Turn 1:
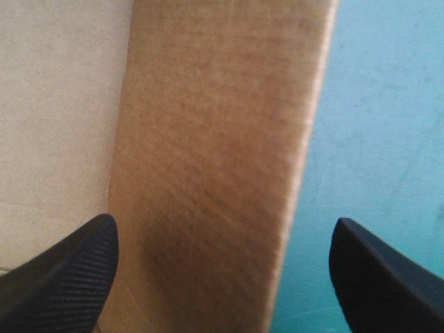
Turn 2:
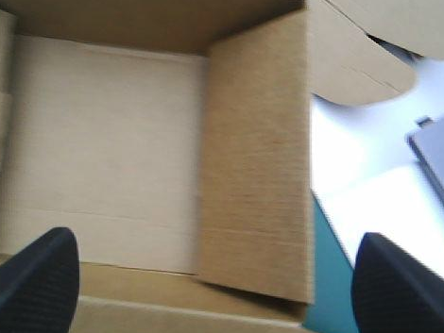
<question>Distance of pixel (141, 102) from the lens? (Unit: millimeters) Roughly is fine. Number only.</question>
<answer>383</answer>
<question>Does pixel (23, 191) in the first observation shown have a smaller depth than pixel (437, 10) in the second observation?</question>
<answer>yes</answer>
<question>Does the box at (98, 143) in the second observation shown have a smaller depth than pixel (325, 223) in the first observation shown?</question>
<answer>no</answer>
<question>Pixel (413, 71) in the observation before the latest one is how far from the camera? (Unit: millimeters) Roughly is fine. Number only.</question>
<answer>180</answer>
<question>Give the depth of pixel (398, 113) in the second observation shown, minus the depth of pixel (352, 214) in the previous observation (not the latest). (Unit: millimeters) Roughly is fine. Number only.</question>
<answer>394</answer>
